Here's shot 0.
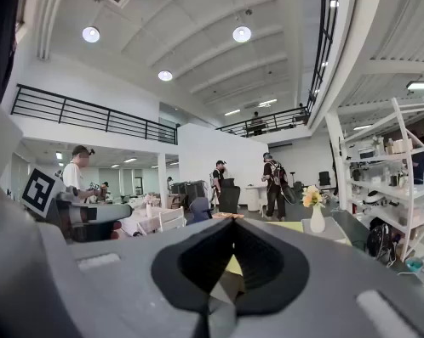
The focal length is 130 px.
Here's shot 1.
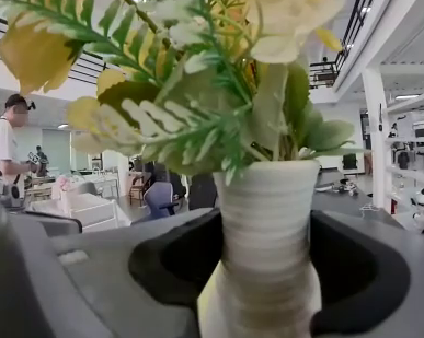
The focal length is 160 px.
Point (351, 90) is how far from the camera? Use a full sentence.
Point (351, 90) lies at roughly 2.70 meters from the camera.
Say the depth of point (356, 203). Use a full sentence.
The picture puts point (356, 203) at a depth of 2.29 meters.
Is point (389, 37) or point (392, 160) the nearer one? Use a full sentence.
Of the two, point (389, 37) and point (392, 160), the one nearest the camera is point (389, 37).
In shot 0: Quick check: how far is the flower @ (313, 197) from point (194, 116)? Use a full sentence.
The 3D distance between the flower @ (313, 197) and point (194, 116) comes to 7.76 meters.
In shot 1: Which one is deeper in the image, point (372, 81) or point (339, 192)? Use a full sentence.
Depth comparison of point (339, 192) and point (372, 81): the farther is point (339, 192).
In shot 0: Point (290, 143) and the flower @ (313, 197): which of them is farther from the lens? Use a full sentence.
Between point (290, 143) and the flower @ (313, 197), the one lying at greater depth is point (290, 143).
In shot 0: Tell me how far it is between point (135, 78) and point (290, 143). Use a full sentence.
The distance from point (135, 78) to point (290, 143) is 7.78 meters.
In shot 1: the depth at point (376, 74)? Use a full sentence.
Measured from the camera, point (376, 74) is 1.45 meters away.
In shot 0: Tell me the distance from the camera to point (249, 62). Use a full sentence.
From where the picture was taken, point (249, 62) is about 4.78 meters away.
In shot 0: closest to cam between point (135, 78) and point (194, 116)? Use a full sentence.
Measured from the camera, the closer of point (135, 78) and point (194, 116) is point (135, 78).
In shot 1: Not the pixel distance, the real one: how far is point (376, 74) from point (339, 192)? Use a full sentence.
Point (376, 74) and point (339, 192) are 2.58 meters apart.
